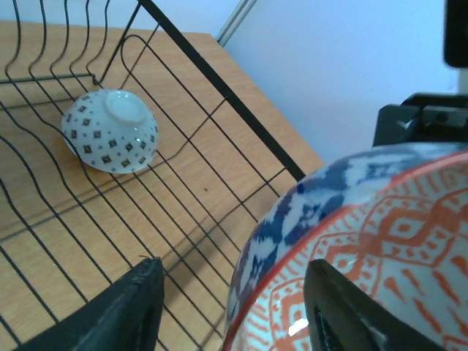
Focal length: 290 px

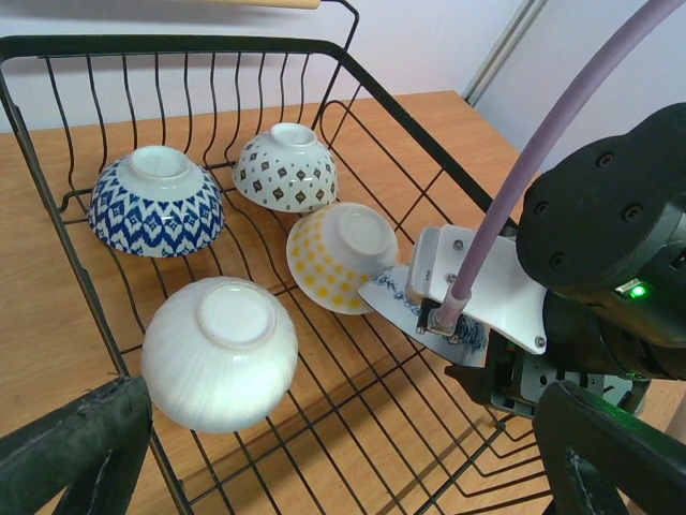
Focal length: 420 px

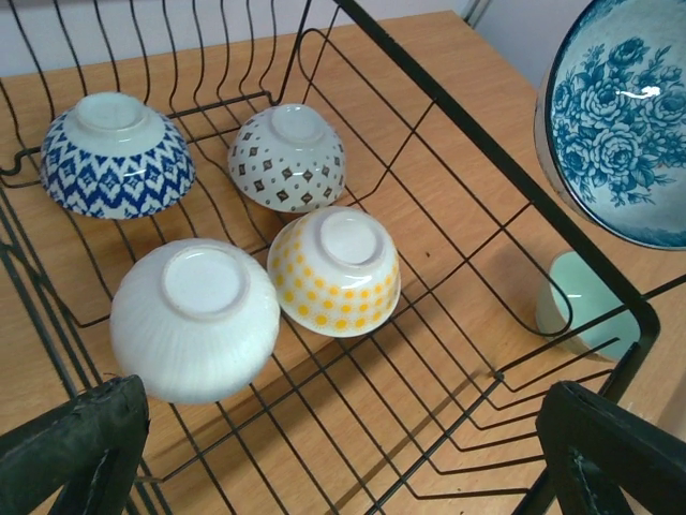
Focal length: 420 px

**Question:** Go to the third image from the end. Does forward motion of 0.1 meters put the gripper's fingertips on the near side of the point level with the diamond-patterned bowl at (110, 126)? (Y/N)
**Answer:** Y.

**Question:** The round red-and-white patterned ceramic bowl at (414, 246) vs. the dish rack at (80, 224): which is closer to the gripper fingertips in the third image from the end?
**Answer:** round red-and-white patterned ceramic bowl

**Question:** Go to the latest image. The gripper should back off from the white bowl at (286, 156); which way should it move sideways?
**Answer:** right

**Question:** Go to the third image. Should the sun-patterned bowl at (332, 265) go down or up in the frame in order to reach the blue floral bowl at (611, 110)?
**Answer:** up

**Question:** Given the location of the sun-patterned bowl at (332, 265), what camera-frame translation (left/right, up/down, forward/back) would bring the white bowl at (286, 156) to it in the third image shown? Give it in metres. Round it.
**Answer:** right by 0.04; down by 0.09; back by 0.05

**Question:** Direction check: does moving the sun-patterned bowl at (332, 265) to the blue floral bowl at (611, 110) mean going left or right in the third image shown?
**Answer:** right

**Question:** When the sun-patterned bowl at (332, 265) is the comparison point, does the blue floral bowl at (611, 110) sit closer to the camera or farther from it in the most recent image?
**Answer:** closer

